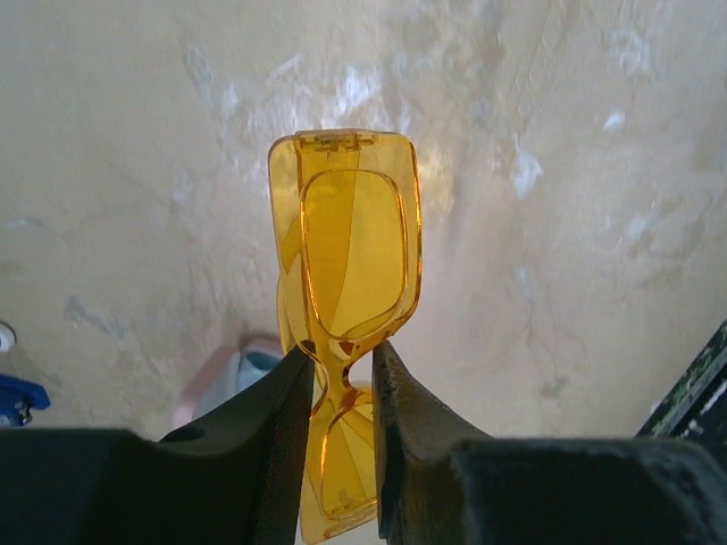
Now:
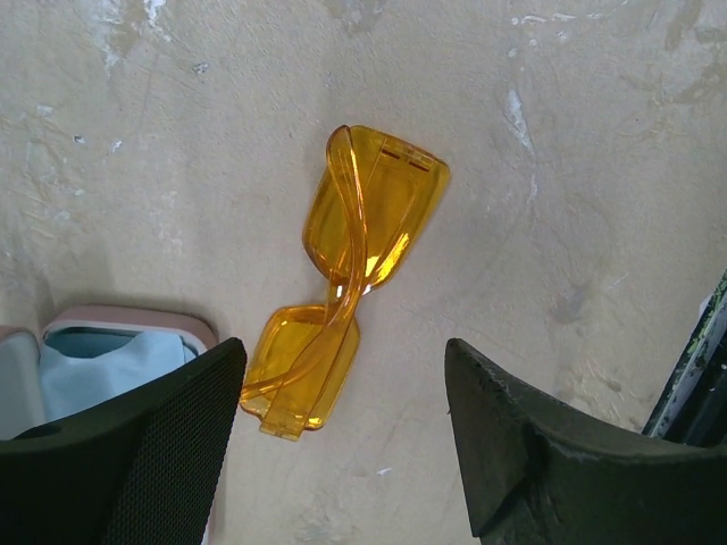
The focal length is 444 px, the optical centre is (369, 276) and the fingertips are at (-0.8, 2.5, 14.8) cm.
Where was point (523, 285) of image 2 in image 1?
[521, 372]
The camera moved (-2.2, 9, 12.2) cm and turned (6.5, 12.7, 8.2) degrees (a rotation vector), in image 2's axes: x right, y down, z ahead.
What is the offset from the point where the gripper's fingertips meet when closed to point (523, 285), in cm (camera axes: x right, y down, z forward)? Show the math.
Match in image 1: (521, 372)
Lens distortion: small
Corrected for the turn = (521, 372) rotated by (-6.5, -12.7, -8.2) degrees = (435, 404)
Parallax in y = 404 - 285 = 119 px
Pixels from centre = 404 - 276 = 128 px
Depth = (focal length × move down - pixels from centre × move ahead) / parallax = (444 × 9 - 128 × 12.2) / 119 = (3996 - 1561.6) / 119 = 2434.4 / 119 = 20.5 cm
Right of the camera = (x - centre x) × depth / focal length = (523 - 369) × 20.5 / 444 = 7.1 cm
Down from the camera = (y - centre y) × depth / focal length = (285 - 276) × 20.5 / 444 = 0.4 cm
From the fingertips = (right, down, depth) - fingertips = (7.1, 0.4, 20.5) - (-0.8, 2.5, 14.8) = (7.9, -2.1, 5.7) cm
Would closing now pinch that exact spot? no
